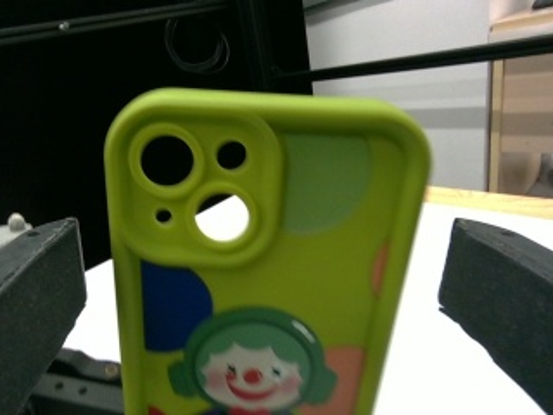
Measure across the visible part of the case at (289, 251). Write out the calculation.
Physical size ≈ 6.3 cm
Edges: (113, 251), (408, 251)
Apparent size = 408 - 113 = 295 px
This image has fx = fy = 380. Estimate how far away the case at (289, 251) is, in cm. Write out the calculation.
Depth = focal length × physical size / apparent size = 380 × 6.3 / 295 = 8.1 cm
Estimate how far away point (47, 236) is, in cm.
9.3
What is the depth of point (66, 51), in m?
1.235
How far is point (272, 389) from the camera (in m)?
0.094
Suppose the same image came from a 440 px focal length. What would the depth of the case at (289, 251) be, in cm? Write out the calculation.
Depth = focal length × physical size / apparent size = 440 × 6.3 / 295 = 9.4 cm
